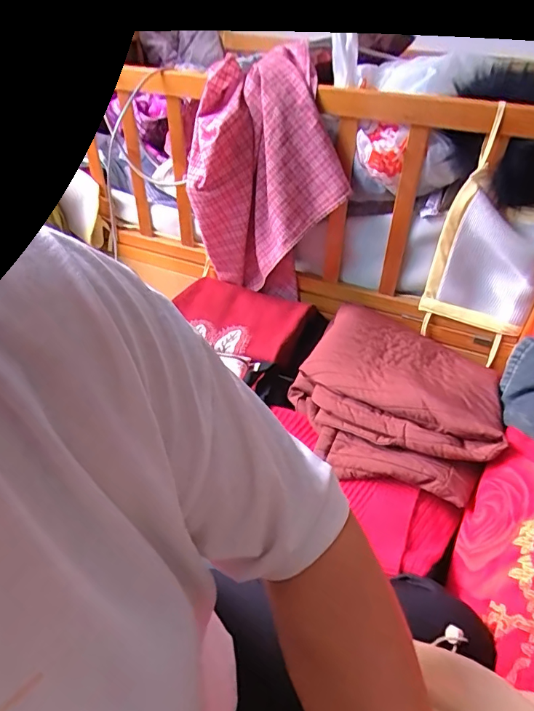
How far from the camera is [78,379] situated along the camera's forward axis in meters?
0.198

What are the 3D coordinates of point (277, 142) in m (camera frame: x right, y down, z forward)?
(0.015, -0.314, 0.690)

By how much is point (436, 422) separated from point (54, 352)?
1.777ft

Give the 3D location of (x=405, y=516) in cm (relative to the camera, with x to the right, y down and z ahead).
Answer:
(18.3, 21.3, 62.1)

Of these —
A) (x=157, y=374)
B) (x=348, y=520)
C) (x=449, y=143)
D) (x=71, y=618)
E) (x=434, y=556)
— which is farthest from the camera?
(x=449, y=143)

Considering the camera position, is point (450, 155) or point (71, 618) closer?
point (71, 618)

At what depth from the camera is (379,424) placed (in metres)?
0.652

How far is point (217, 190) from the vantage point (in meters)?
0.750

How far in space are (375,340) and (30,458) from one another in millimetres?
631

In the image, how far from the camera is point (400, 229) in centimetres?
76.8

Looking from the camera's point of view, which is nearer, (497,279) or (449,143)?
(449,143)

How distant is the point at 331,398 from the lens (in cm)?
68.0

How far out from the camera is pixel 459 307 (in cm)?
80.0

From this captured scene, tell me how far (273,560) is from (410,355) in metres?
0.505

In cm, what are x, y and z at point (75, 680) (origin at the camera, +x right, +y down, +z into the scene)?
(-7.8, 13.2, 19.0)

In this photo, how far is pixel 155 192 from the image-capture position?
955 mm

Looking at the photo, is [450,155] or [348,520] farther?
[450,155]

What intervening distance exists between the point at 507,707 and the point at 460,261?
59.0 cm

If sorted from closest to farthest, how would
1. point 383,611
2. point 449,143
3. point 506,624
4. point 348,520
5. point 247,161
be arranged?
point 383,611 < point 348,520 < point 506,624 < point 449,143 < point 247,161

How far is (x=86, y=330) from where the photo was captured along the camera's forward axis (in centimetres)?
20.2

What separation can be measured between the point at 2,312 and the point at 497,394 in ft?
2.240

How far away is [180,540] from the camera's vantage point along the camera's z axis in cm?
24.9

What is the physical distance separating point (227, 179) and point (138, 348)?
0.587 metres
